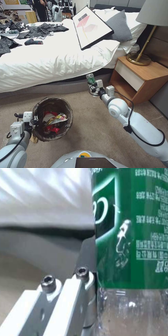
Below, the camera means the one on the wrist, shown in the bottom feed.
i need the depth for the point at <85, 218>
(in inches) 18.2 inches
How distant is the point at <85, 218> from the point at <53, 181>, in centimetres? 10.8 centimetres
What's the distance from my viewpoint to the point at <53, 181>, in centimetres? 43.2 centimetres
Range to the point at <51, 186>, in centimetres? 44.0 centimetres
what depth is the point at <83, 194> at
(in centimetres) 41.9 centimetres
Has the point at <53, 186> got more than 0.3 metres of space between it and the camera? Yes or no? yes
